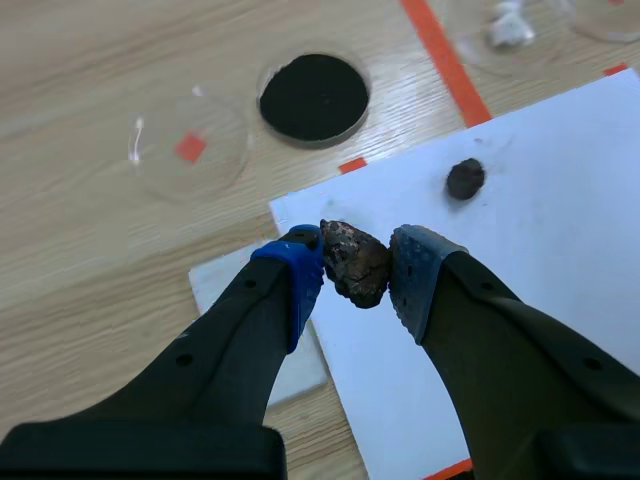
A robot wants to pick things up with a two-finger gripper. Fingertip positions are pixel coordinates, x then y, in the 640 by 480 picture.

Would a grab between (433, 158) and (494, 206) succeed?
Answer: Yes

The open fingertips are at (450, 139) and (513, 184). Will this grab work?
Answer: No

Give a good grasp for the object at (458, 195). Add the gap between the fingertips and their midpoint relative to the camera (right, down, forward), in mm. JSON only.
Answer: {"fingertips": [[434, 166], [489, 201]], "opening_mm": 45, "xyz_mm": [97, -45, 277]}

